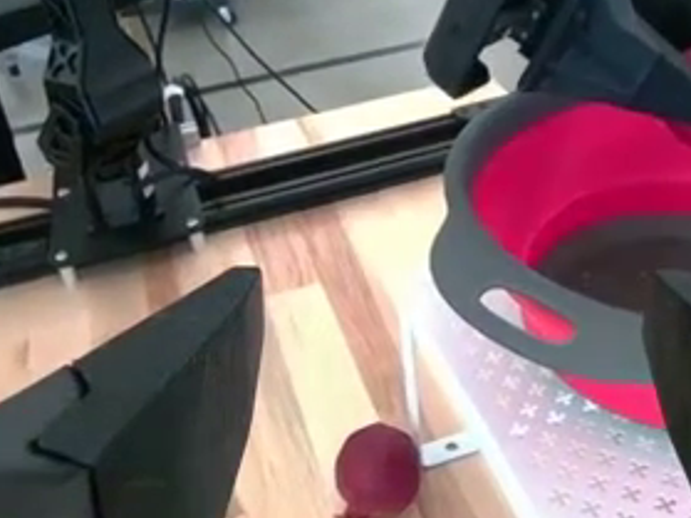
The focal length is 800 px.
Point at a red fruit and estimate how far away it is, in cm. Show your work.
Position in the image: (382, 459)
Opposite edges: (335, 475), (419, 475)
Size in pixels = 419 - 335 = 84 px
True size ≈ 4.5 cm
Distance = focal length × true size / size in pixels = 800 × 4.5 / 84 = 42.9 cm
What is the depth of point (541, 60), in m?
0.318
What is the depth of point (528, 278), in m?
0.259
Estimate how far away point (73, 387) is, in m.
0.070
